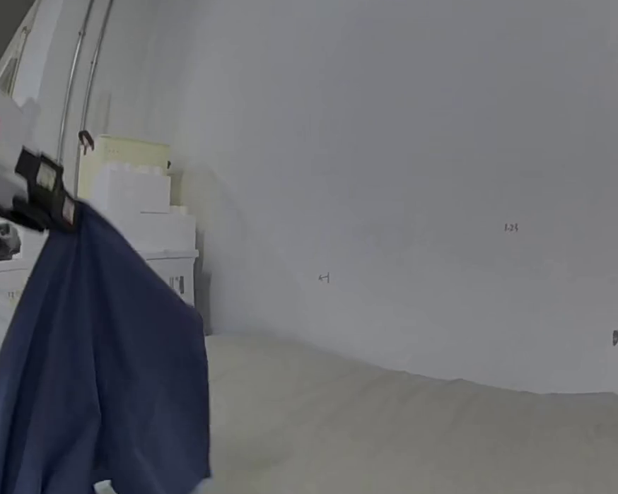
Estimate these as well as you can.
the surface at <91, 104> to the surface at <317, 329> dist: 184.2 centimeters
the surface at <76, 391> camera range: 35.7 centimeters
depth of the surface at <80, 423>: 35.5 centimeters
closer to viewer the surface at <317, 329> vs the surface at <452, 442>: the surface at <452, 442>
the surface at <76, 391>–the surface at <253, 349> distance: 101.6 centimeters
